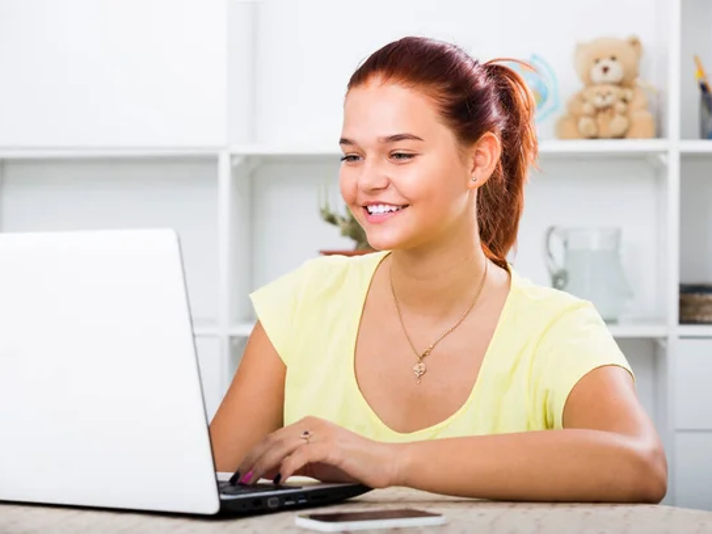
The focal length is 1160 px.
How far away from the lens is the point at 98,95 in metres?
3.01

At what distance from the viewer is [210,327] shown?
3.04m

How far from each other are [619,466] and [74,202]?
242 cm

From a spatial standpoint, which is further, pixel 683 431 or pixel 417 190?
pixel 683 431

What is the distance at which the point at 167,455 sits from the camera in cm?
102

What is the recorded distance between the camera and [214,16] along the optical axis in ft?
9.73

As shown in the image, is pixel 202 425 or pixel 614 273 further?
pixel 614 273

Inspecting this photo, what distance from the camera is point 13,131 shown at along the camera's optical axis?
304 cm

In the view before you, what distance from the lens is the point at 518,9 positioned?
3.20m

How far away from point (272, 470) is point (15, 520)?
289 millimetres

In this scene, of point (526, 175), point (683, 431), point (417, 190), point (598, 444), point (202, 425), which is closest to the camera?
point (202, 425)

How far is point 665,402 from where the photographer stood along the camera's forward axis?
9.62 feet

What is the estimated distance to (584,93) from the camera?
2.99 metres

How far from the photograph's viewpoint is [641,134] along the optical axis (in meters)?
2.96

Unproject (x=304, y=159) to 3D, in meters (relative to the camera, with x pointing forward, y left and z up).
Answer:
(3.25, 0.14, 0.30)

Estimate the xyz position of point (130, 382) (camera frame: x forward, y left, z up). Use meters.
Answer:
(1.02, 0.20, -0.10)

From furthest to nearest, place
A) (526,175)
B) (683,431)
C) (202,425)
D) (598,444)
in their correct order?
1. (683,431)
2. (526,175)
3. (598,444)
4. (202,425)

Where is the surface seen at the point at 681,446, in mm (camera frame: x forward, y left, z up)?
(2883, -812, -449)

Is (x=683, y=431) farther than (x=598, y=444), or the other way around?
(x=683, y=431)

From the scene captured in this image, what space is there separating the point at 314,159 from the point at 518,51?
0.64m

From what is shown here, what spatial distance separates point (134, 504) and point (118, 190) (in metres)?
2.40

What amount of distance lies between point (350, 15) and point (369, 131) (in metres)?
1.77

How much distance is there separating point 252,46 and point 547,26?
83cm
